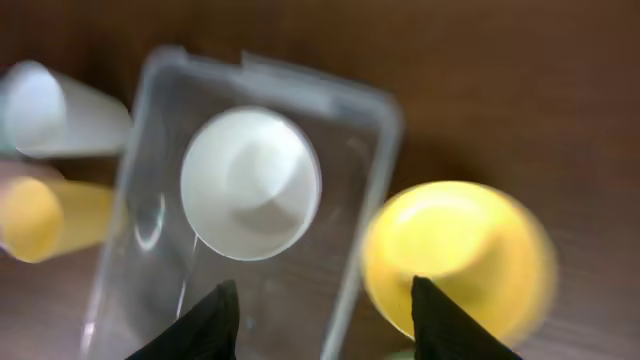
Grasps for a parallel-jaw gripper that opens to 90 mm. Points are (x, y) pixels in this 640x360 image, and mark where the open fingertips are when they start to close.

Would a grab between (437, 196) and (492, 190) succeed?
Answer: No

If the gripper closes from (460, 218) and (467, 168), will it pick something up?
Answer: Yes

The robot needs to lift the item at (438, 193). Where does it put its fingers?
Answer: [[391, 185], [419, 216]]

